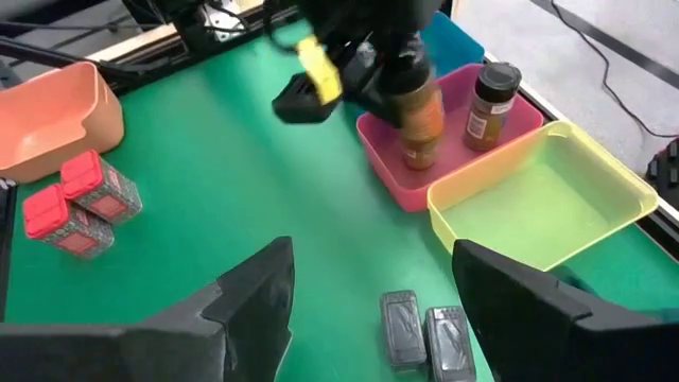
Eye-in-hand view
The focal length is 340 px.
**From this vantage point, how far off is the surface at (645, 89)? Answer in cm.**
It's 153.1cm away.

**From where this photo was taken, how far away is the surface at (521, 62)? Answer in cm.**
173.9cm.

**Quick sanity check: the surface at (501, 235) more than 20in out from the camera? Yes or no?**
No.

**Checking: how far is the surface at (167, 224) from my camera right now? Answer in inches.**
Its depth is about 18.5in.

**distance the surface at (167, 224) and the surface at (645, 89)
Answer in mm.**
It's about 1982mm.

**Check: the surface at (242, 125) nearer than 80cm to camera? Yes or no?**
Yes.

